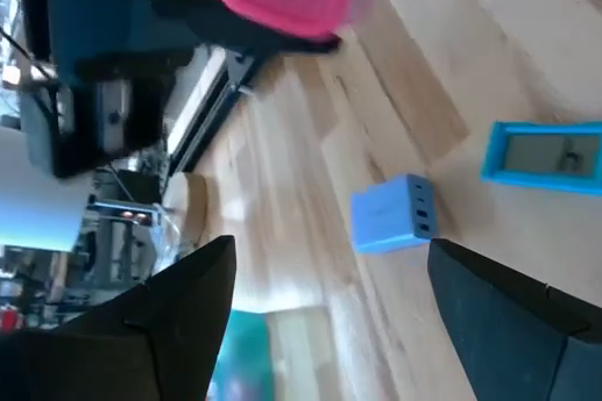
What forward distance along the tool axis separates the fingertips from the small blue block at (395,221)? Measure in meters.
0.137
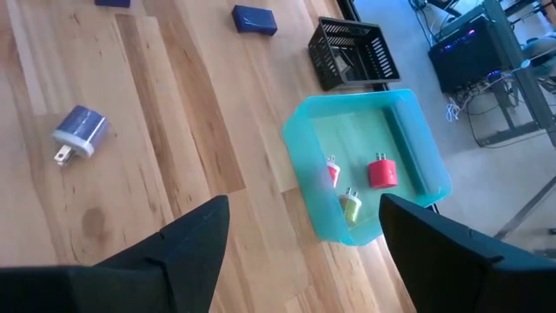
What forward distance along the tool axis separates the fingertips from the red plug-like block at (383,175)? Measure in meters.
0.295
